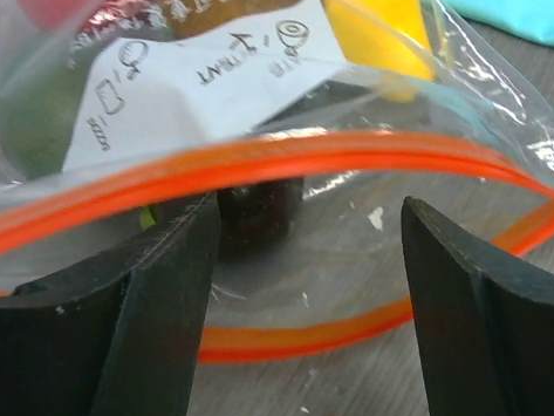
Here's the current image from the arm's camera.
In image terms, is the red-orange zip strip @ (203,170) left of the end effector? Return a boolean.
true

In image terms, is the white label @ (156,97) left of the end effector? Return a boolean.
true

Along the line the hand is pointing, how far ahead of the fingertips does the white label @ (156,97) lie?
About 8 millimetres, forward only.

